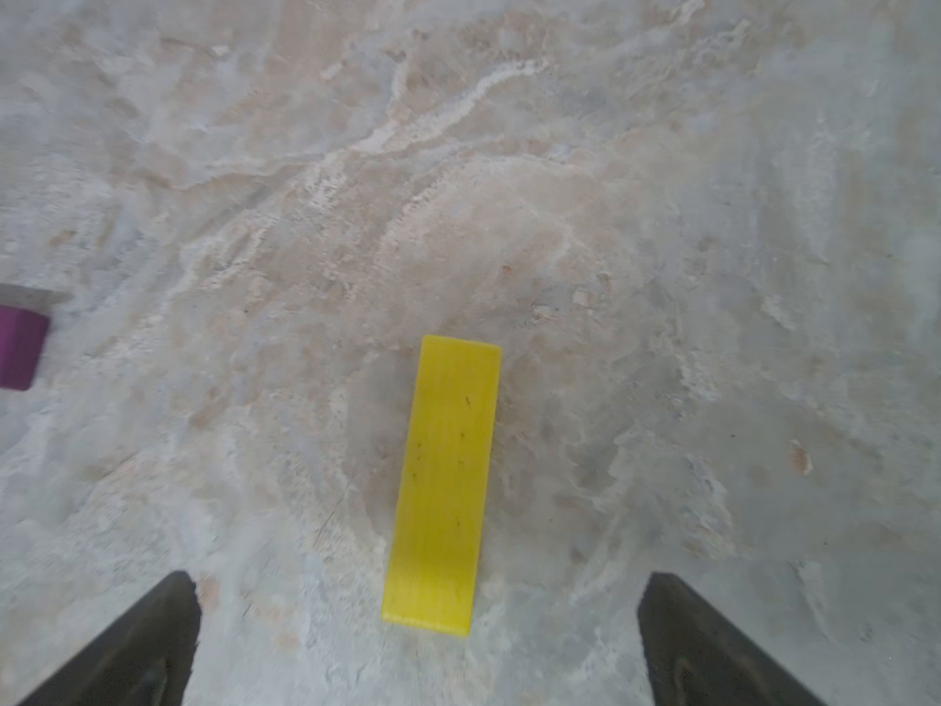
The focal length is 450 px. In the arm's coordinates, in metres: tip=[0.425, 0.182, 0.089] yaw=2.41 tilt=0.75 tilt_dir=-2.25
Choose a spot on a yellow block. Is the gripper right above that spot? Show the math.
Yellow block: at (443, 484)
Where the gripper would land: (430, 549)
Offset right in the image: about 0.004 m
Offset up in the image: about 0.020 m
Image right, in the arm's axes = (cos(yaw), sin(yaw)) = (cos(2.41), sin(2.41)) = (-0.744, 0.668)
Image up, in the arm's axes = (-sin(yaw), cos(yaw)) = (-0.668, -0.744)
Move = offset right * image right + offset up * image up = 0.004 * (-0.744, 0.668) + 0.020 * (-0.668, -0.744) = (-0.016, -0.012) m
Goal = tip + move = (0.425, 0.182) + (-0.016, -0.012) = (0.409, 0.170) m
Length of the move = sqrt((-0.016)^2 + (-0.012)^2) = 0.02000 m
Lined up (within 0.02 m)? 0.02000 >= 0.02, so no
